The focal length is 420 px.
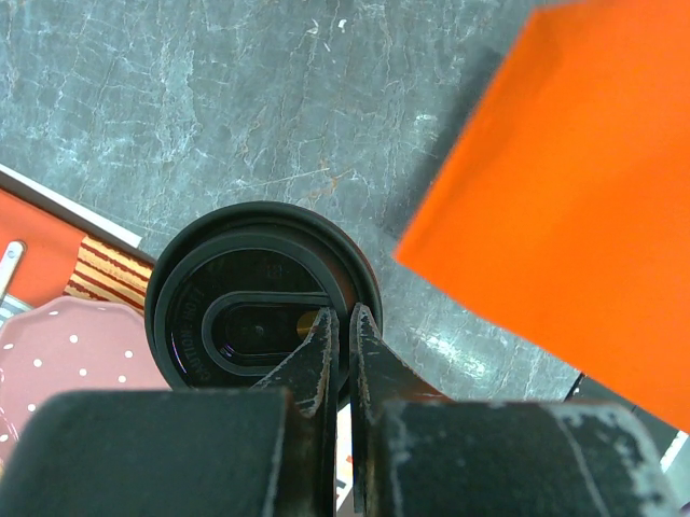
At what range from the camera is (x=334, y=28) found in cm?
35.9

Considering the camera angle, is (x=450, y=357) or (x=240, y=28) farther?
(x=450, y=357)

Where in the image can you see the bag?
[562, 194]

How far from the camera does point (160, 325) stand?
0.146m

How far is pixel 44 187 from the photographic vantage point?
14.52 inches

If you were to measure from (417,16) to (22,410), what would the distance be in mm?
501

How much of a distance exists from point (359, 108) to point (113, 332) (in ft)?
0.972

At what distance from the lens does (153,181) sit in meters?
0.372

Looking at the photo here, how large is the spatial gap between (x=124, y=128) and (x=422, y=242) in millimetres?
278

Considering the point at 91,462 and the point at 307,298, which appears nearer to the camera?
the point at 91,462

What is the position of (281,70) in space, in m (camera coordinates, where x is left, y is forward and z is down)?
(0.060, 0.362, -0.163)

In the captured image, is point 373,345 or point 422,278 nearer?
point 373,345

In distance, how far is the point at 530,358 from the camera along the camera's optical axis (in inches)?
15.92

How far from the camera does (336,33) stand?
1.179ft

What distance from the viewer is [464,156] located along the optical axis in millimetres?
361

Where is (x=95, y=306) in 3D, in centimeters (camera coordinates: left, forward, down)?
(22.3, 36.5, 4.0)

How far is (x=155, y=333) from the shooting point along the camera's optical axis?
0.148 metres

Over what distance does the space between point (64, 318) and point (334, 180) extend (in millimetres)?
270
